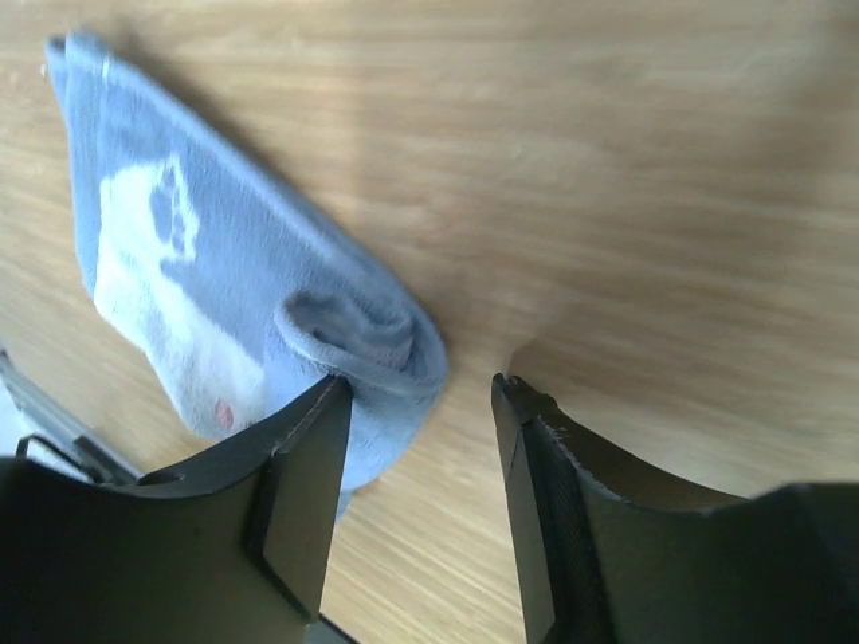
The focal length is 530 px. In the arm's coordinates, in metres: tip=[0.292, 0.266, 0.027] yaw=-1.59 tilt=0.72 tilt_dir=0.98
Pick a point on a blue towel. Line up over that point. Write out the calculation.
Blue towel: at (246, 298)
Spot straight below the gripper: (449, 363)
Gap right in the image ≈ -0.085 m
Gap up in the image ≈ -0.001 m
Image right, in the arm's axes = (cos(yaw), sin(yaw)) = (cos(-1.59), sin(-1.59)) = (-0.019, -1.000)
Image up, in the arm's axes = (-sin(yaw), cos(yaw)) = (1.000, -0.019)
Move = gap right * image right + gap up * image up = -0.085 * (-0.019, -1.000) + (-0.001) * (1.000, -0.019) = (0.001, 0.085) m
Goal = tip + move = (0.292, 0.266) + (0.001, 0.085) = (0.293, 0.351) m
Distance to move = sqrt(0.001^2 + 0.085^2) = 0.085 m
Lined up before the move (within 0.02 m)? 0.085 >= 0.02, so no
